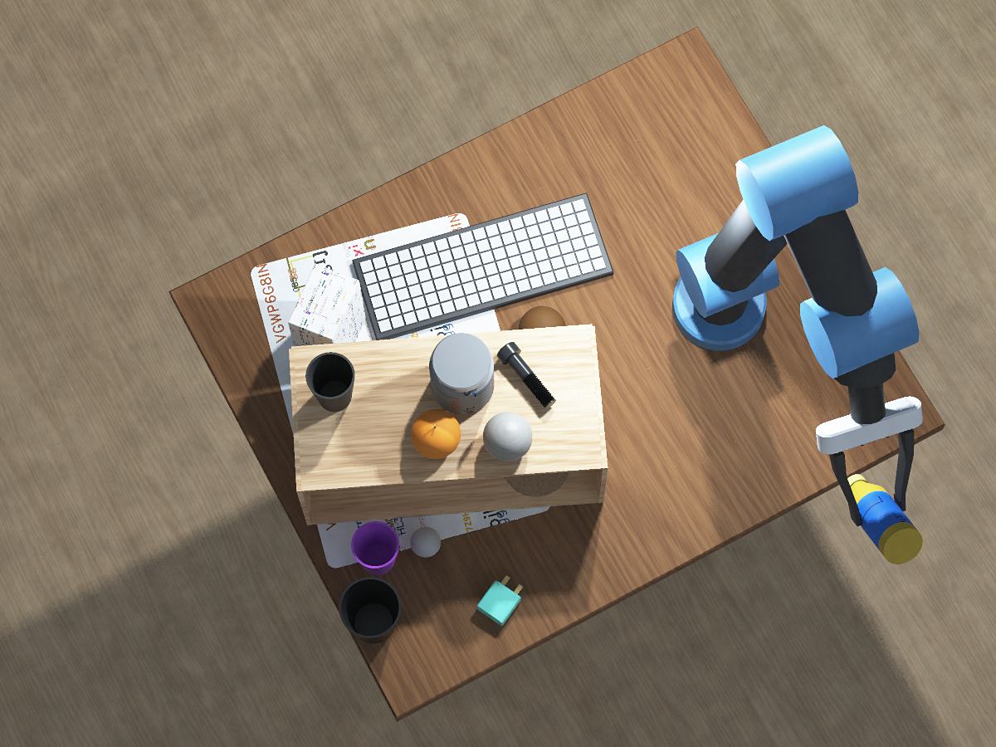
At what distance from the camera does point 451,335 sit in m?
3.342

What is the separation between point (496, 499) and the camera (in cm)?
356.8

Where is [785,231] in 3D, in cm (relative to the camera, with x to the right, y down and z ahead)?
(33.6, -16.6, 295.5)

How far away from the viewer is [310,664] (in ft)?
14.580

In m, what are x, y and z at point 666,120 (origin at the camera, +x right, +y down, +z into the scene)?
(0.251, -0.375, 3.751)

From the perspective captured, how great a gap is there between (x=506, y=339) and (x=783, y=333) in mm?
445

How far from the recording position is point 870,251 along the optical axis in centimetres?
467.3

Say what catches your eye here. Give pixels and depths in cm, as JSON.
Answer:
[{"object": "bolt", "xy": [525, 373], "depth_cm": 341.4}, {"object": "cup", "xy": [331, 380], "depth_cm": 343.2}]

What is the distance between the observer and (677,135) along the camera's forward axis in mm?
3744

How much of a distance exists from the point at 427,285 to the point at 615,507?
42.4 cm

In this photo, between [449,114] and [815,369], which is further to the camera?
[449,114]

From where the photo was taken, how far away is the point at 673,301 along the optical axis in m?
3.633

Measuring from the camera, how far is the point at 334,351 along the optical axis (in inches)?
135.88

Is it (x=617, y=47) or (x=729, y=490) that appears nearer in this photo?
(x=729, y=490)

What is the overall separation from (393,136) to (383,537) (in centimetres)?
140.0

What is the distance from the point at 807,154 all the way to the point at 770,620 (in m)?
1.681

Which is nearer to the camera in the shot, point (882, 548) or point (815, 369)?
point (882, 548)

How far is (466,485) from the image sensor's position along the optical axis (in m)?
3.575
